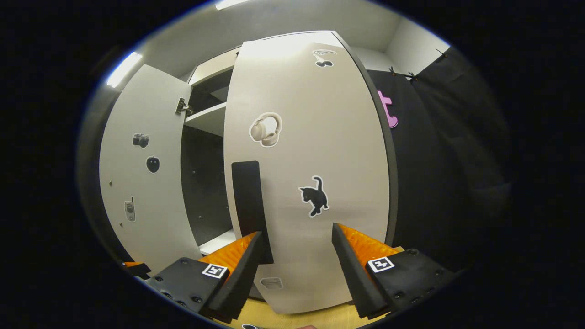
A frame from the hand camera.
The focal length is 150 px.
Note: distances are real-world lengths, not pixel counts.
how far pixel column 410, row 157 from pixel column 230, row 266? 94.8 cm.
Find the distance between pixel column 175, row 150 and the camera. 29.0 cm.
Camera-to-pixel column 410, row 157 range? 65.2 cm.
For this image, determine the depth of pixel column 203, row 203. 40.0 cm.
